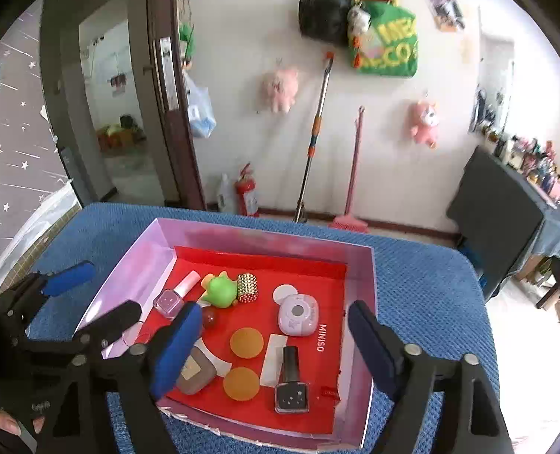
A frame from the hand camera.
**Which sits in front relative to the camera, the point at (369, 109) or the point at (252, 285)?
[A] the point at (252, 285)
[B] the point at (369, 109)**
A

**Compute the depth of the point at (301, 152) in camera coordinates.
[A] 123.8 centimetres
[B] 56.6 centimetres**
A

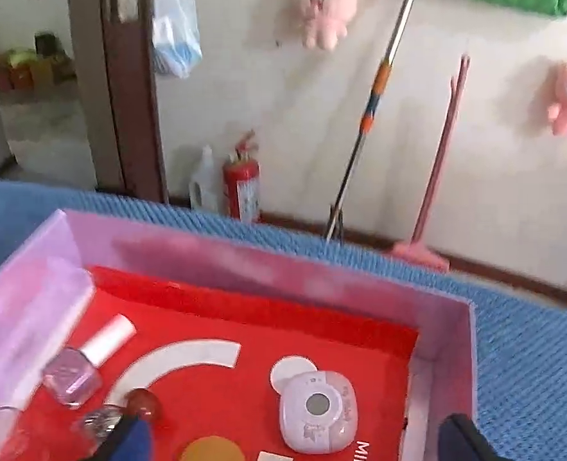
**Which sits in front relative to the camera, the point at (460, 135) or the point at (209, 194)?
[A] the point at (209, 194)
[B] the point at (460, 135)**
B

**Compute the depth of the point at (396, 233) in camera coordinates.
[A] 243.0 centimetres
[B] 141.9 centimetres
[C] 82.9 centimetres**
B

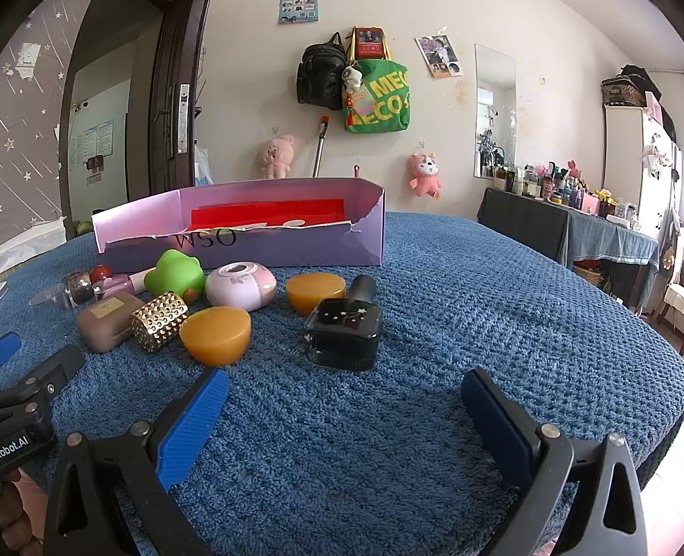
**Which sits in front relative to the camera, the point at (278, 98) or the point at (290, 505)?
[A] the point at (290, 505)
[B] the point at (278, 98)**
A

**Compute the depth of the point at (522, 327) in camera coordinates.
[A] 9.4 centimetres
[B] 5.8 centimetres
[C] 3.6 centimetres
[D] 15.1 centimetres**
D

